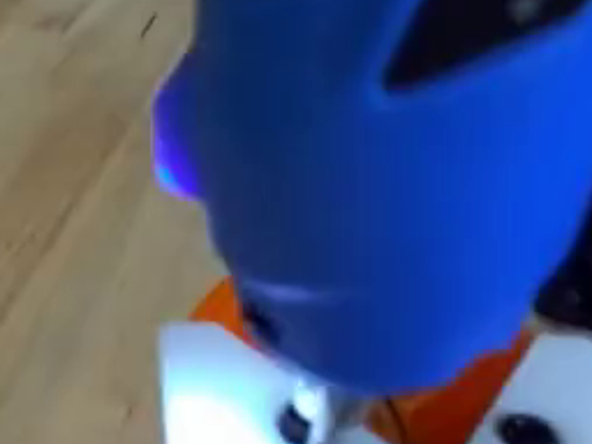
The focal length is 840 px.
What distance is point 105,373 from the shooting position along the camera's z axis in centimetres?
37.0

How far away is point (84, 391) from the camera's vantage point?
0.36 meters

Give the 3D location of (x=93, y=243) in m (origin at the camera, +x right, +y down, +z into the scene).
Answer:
(-0.107, 0.012, 0.440)

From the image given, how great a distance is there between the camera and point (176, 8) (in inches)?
27.42

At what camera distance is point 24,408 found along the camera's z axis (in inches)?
13.64

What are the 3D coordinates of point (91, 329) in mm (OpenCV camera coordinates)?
(-96, 51, 390)

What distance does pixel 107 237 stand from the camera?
17.59 inches

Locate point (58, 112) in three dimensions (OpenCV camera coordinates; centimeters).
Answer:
(-15.7, -7.4, 54.3)

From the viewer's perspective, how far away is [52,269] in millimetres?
420

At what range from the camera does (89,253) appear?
43.4 cm

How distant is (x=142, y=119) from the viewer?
547 mm

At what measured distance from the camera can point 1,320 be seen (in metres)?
0.38
